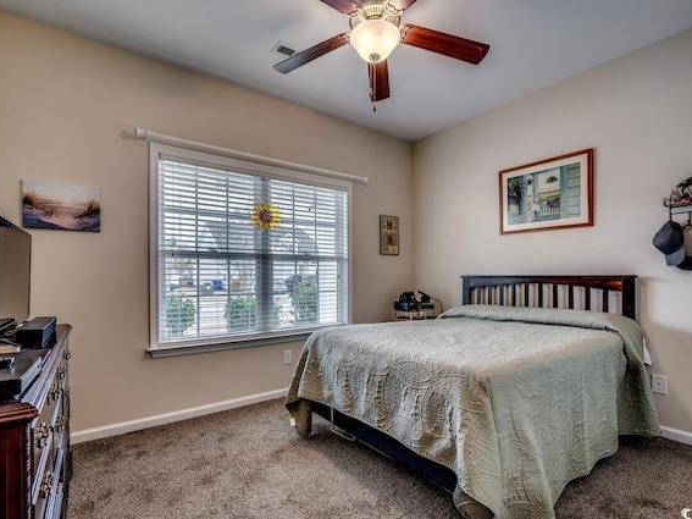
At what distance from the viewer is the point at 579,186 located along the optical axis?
300 centimetres

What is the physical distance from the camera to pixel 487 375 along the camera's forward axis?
1.50 meters

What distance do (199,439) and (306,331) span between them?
51.1 inches

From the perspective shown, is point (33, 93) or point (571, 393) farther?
point (33, 93)

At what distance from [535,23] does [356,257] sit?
7.83 ft

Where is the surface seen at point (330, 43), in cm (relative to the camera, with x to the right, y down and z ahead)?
(-9, -119, 203)

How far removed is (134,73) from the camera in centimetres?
264

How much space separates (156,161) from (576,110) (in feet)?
10.9

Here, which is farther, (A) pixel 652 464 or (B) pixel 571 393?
(A) pixel 652 464

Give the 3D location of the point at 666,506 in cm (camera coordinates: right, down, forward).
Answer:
(153, 118, 179)

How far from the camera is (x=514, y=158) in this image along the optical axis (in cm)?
346

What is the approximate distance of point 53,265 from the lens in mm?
2316

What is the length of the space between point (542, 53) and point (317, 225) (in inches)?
89.0

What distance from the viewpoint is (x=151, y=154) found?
2684 mm

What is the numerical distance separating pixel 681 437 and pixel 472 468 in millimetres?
2097

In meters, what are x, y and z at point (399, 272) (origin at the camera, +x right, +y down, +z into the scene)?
(0.62, 0.16, 4.29)

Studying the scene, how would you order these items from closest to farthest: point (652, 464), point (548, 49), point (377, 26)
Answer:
point (377, 26), point (652, 464), point (548, 49)

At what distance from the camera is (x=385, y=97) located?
8.11ft

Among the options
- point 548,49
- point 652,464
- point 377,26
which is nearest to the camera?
point 377,26

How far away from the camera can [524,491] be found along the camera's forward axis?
1.46m

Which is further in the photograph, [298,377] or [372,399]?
[298,377]

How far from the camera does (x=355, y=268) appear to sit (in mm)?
3890

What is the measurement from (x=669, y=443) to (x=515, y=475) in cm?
180
